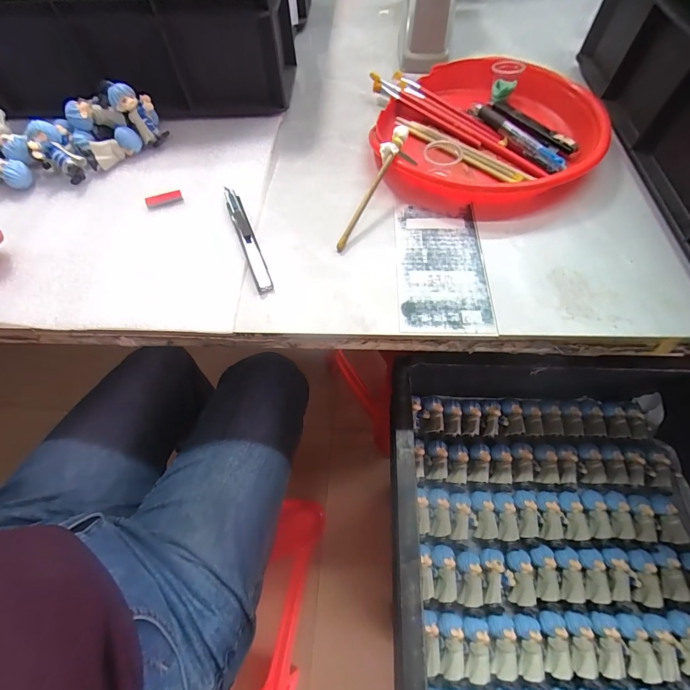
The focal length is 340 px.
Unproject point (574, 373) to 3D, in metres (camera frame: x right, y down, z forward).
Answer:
(0.291, 0.036, 0.433)

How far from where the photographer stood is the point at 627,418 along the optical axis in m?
0.488

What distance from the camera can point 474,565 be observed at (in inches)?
15.97

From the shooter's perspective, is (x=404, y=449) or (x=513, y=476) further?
(x=513, y=476)

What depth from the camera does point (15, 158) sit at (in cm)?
37.8

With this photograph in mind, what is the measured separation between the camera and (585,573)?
409 millimetres

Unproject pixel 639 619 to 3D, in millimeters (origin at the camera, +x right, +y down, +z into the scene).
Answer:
(328, 306, 382)

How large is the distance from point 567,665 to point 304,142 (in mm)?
650

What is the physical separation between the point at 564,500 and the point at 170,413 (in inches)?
21.37

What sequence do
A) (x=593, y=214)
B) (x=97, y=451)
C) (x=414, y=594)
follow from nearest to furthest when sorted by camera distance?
1. (x=414, y=594)
2. (x=593, y=214)
3. (x=97, y=451)

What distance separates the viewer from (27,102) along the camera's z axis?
44.5 cm

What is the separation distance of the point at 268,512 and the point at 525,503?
0.323 metres

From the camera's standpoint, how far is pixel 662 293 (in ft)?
0.963

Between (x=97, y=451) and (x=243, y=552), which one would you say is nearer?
(x=243, y=552)

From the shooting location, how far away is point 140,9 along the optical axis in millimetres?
338

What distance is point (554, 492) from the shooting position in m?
0.447

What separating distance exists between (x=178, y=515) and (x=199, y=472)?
0.157 ft

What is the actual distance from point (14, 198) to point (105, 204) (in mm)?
109

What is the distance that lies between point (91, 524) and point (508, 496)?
48.3 cm

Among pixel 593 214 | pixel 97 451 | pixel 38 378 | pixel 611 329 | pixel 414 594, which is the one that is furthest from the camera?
pixel 38 378

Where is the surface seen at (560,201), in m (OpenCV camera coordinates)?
(0.225, -0.150, 0.358)

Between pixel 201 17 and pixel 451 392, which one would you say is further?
pixel 451 392

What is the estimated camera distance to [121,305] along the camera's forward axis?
0.302 meters
